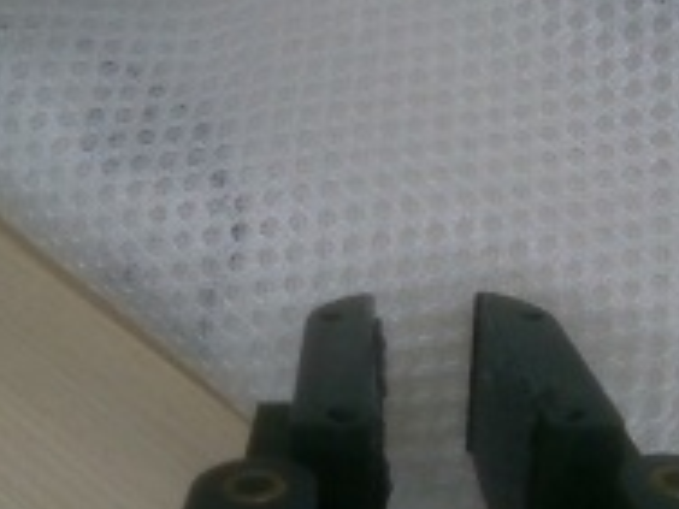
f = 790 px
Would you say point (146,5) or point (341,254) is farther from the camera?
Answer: point (146,5)
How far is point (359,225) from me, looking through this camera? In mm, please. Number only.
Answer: 122
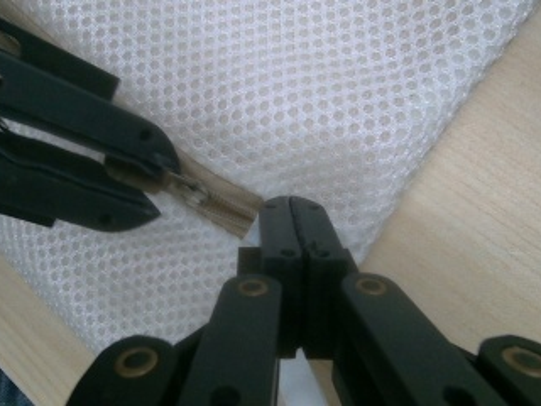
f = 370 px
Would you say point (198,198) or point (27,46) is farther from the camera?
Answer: point (198,198)
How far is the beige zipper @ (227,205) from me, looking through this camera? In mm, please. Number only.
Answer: 113
